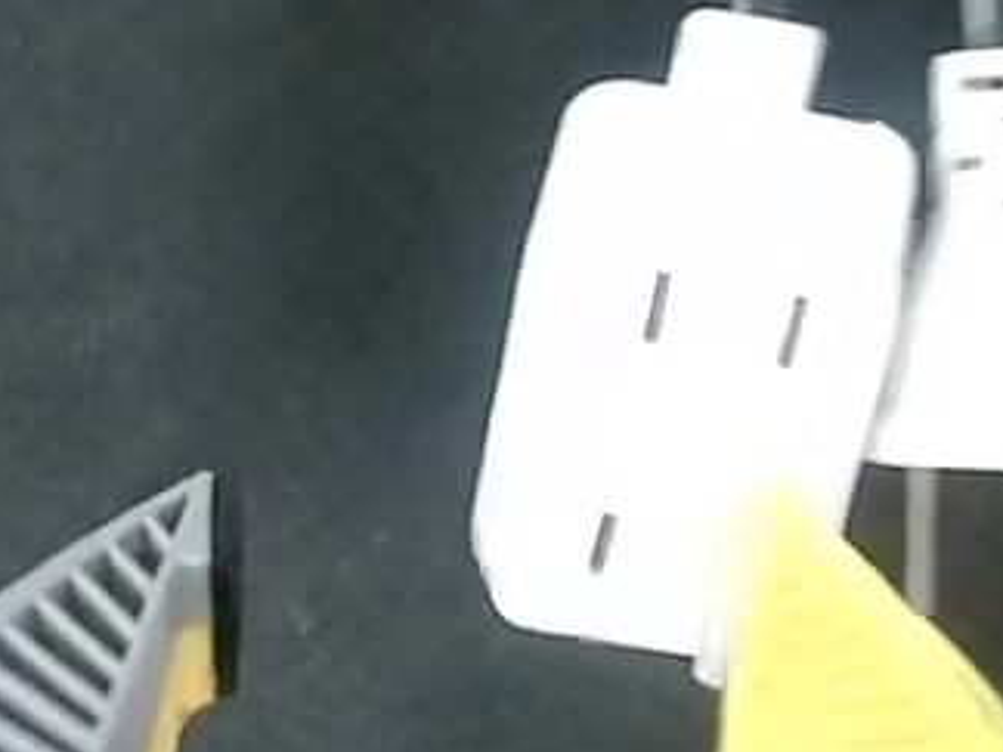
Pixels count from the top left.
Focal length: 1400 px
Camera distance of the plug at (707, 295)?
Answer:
11.6cm
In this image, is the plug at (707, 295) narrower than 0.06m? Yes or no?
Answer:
Yes
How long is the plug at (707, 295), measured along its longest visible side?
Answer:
5.3cm
